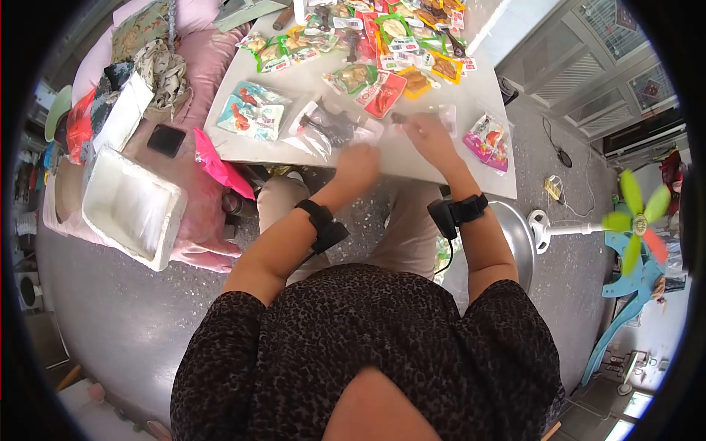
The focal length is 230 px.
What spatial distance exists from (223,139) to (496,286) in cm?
57.7

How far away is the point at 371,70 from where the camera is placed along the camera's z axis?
447 mm

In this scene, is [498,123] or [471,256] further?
[498,123]

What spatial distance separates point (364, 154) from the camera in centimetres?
39.1

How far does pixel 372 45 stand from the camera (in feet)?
1.49

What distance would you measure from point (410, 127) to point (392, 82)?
193 millimetres

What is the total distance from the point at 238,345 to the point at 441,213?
0.34 m

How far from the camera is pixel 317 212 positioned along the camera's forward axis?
36.4 cm

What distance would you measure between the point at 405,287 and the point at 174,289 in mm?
1077

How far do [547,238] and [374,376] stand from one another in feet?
4.64

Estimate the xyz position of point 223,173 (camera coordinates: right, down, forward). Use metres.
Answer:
(-0.286, -0.102, 0.422)

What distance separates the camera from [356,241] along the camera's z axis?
0.90 metres

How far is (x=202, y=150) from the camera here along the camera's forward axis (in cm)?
40.7

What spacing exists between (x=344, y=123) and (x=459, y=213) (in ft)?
0.90

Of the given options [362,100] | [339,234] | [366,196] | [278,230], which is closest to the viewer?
[278,230]

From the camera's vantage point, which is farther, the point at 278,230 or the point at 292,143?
the point at 292,143

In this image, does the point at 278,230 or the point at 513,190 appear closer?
the point at 278,230

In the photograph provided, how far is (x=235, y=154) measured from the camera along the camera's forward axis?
0.42m

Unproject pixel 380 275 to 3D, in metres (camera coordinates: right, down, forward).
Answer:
(0.034, 0.072, 0.289)

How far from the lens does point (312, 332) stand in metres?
0.19

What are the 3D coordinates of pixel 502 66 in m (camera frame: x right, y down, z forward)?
(0.806, -0.841, 0.806)

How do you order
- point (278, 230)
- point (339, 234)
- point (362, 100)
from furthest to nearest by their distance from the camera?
point (362, 100) → point (339, 234) → point (278, 230)

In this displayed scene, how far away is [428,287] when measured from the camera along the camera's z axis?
0.27 metres
